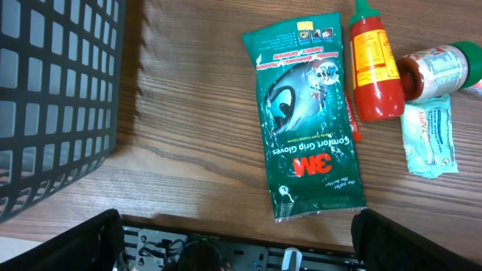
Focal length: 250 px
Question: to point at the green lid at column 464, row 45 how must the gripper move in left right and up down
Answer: 289 millimetres to the right and 39 millimetres up

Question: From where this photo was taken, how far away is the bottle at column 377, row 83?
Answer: 321 millimetres

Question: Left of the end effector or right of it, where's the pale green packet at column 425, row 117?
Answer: right

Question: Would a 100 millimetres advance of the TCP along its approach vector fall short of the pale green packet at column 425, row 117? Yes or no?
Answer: yes

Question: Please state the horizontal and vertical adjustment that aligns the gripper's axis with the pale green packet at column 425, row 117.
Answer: 262 millimetres to the right and 56 millimetres down

